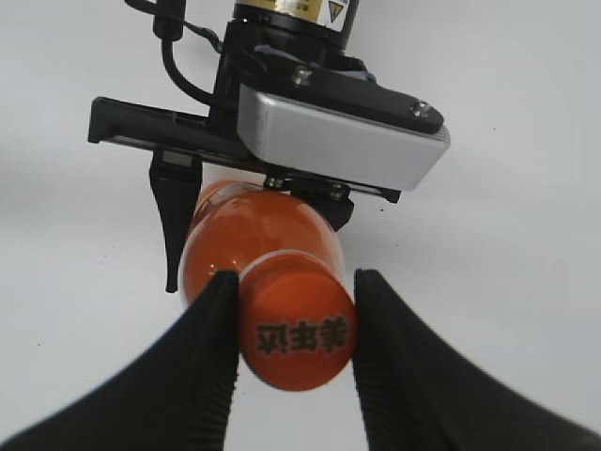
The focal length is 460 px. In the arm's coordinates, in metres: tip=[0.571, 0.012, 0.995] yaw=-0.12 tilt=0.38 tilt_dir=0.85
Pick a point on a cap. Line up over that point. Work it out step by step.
Cap: at (298, 333)
Where the gripper would land: (298, 305)
Error right in the picture ≈ -0.003 m
Error up in the picture ≈ -0.001 m
Picture right, in the arm's axes = (cos(yaw), sin(yaw)) = (cos(-0.12), sin(-0.12)) = (0.993, -0.120)
Picture up, in the arm's axes = (-sin(yaw), cos(yaw)) = (0.120, 0.993)
Move = error right * picture right + error up * picture up = -0.003 * (0.993, -0.120) + (-0.001) * (0.120, 0.993) = (-0.003, -0.001) m
New position = tip + move = (0.571, 0.012) + (-0.003, -0.001) = (0.568, 0.011) m
Length of the move = sqrt((-0.003)^2 + (-0.001)^2) = 0.003 m
Lined up already (within 0.02 m)? 0.003 < 0.02, so yes
